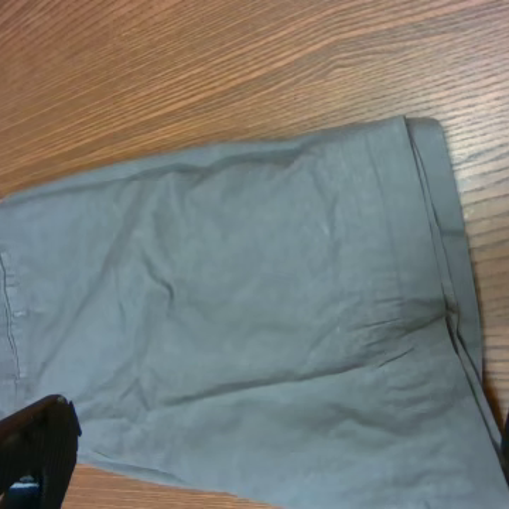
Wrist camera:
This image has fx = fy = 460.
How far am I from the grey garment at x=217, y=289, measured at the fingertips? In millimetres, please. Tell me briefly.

The distance separating the grey garment at x=217, y=289 from the fingertips is 293 mm.

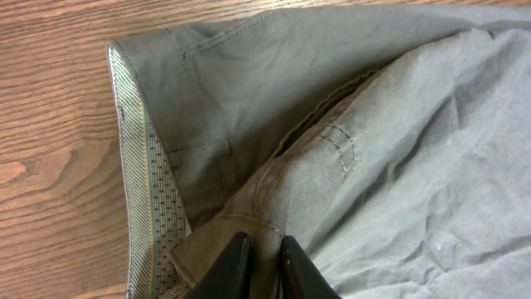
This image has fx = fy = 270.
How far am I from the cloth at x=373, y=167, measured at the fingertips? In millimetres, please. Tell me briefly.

The distance separating the cloth at x=373, y=167 from the fingertips is 146 mm.

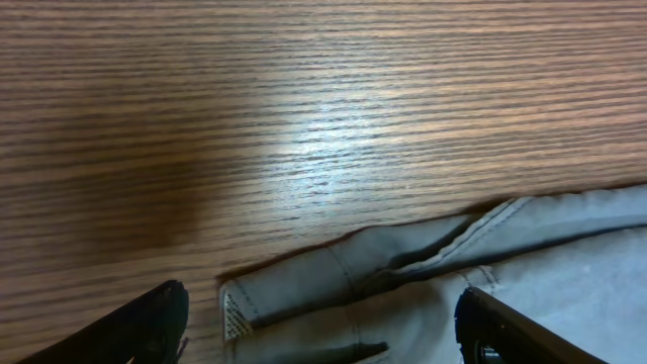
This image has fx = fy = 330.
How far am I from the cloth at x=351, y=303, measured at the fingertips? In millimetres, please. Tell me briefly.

The distance separating the cloth at x=351, y=303 from the fingertips is 34 mm.

